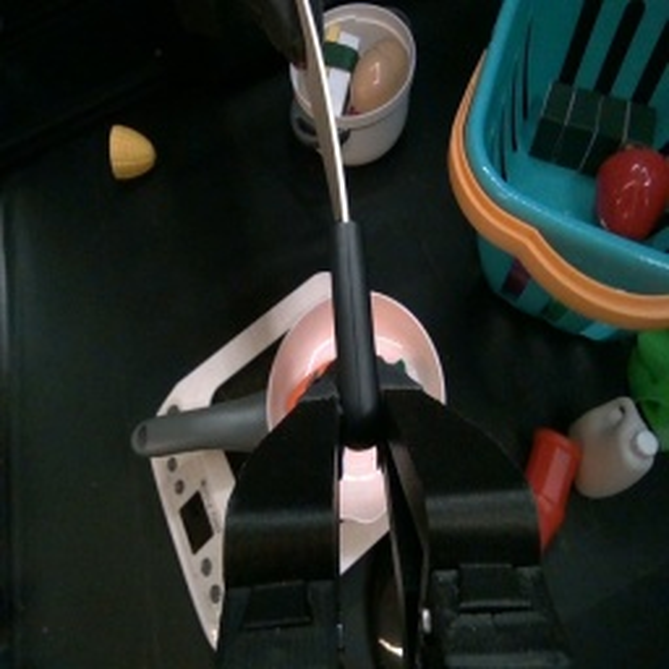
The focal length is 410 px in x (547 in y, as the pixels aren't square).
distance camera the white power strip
white power strip not found
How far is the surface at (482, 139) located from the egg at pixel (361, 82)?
approx. 156 mm
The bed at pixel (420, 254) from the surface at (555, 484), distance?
bed not visible
